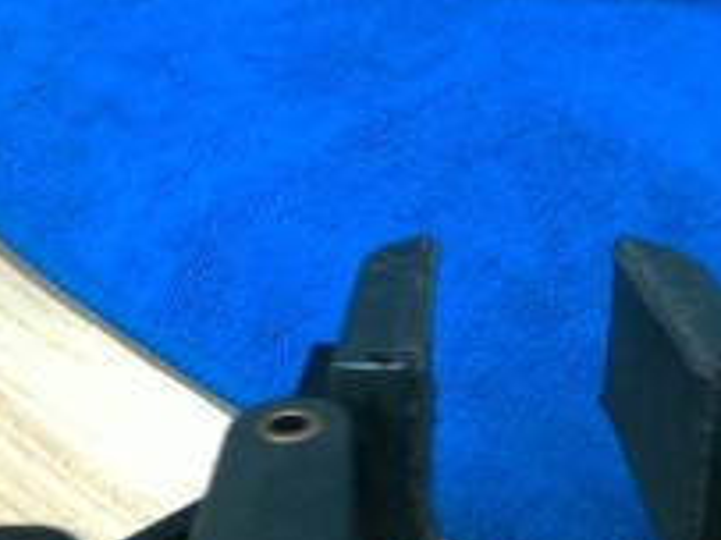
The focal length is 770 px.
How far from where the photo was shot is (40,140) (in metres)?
0.198

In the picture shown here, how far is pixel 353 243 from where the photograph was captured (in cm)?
16.5

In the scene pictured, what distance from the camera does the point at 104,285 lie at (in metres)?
0.171

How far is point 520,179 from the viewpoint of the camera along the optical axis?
0.167 metres

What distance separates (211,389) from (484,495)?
60mm

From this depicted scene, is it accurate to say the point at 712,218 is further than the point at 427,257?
Yes

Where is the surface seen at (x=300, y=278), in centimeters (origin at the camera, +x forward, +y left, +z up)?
(16.3, 1.2, -0.2)

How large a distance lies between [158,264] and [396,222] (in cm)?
5.2

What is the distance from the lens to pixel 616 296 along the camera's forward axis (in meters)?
0.095

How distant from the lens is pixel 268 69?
20.2cm

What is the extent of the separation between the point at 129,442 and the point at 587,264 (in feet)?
0.309

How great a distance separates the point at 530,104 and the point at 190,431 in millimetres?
104

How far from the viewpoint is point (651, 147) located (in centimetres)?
16.5

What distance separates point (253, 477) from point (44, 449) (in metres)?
0.104

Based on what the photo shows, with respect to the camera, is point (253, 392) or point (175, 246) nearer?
point (253, 392)

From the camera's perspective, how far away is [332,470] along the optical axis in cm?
6.4

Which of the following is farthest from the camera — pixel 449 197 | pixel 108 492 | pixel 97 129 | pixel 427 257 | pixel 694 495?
pixel 97 129

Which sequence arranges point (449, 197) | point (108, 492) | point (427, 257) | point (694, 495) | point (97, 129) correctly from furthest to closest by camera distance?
point (97, 129), point (449, 197), point (108, 492), point (427, 257), point (694, 495)

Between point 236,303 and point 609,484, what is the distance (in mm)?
84

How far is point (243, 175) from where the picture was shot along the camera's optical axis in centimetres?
18.2

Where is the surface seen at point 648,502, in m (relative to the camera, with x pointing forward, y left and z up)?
(0.084, -0.032, -0.026)

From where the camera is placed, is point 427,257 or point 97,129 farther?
point 97,129

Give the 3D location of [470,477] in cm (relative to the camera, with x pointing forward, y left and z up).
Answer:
(12.0, -1.7, -3.2)
